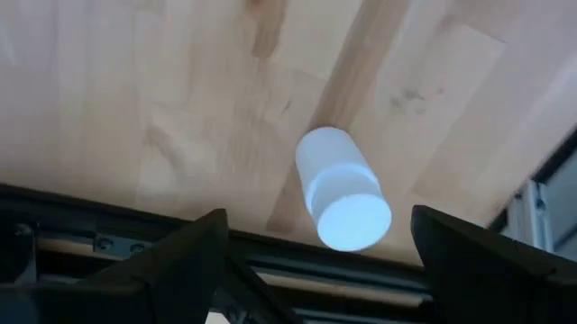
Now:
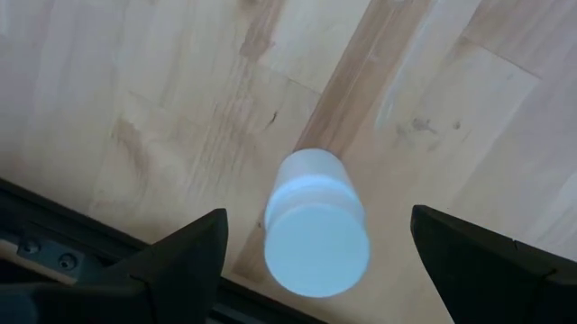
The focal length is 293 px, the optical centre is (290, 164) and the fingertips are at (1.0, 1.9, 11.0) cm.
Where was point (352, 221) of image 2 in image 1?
[375, 200]
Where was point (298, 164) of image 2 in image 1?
[319, 148]
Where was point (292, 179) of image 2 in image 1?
[320, 169]
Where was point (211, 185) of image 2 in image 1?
[240, 169]
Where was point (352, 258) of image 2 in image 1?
[379, 221]
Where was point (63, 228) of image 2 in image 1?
[124, 225]
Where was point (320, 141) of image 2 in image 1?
[329, 120]
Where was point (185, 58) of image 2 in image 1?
[201, 65]
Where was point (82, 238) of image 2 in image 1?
[143, 230]
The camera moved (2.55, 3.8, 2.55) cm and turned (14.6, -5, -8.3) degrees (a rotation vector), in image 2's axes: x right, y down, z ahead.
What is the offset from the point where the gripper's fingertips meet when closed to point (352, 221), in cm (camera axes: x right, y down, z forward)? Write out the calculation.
Same point in image 1: (375, 200)
Lens distortion: small
Corrected for the turn = (375, 200) rotated by (-14.6, 5, 8.3) degrees = (399, 298)
Shift in y = 298 − 221 = 77 px
Pixels from centre = 298 − 164 = 134 px
Depth = (focal length × move down − pixels from centre × move ahead) / shift = (293 × 3.8 − 134 × 2.55) / 77 = (1113.4 − 341.7) / 77 = 771.7 / 77 = 10.0 cm
Right of the camera = (x − centre x) × depth / focal length = (352 − 290) × 10.0 / 293 = 2.1 cm
Down from the camera = (y − centre y) × depth / focal length = (221 − 164) × 10.0 / 293 = 1.9 cm
From the fingertips = (right, down, depth) − fingertips = (2.1, 1.9, 10.0) − (1.0, 1.9, 11.0) = (1.1, 0.0, -1.0) cm
Between the fingers? yes
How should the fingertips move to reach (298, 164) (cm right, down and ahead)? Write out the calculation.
Same point in image 1: (319, 148)
Lens distortion: small
Corrected for the turn = (319, 148) rotated by (-14.6, 5, 8.3) degrees = (343, 230)
Shift in y = 230 − 164 = 66 px
Pixels from centre = 230 − 164 = 66 px
Depth = (focal length × move down − pixels from centre × move ahead) / shift = (293 × 3.8 − 66 × 2.55) / 66 = (1113.4 − 168.3) / 66 = 945.1 / 66 = 14.3 cm
Right of the camera = (x − centre x) × depth / focal length = (298 − 290) × 14.3 / 293 = 0.4 cm
Down from the camera = (y − centre y) × depth / focal length = (164 − 164) × 14.3 / 293 = 0.0 cm
From the fingertips = (right, down, depth) − fingertips = (0.4, 0.0, 14.3) − (1.0, 1.9, 11.0) = (-0.6, -1.9, 3.3) cm
Between the fingers? no
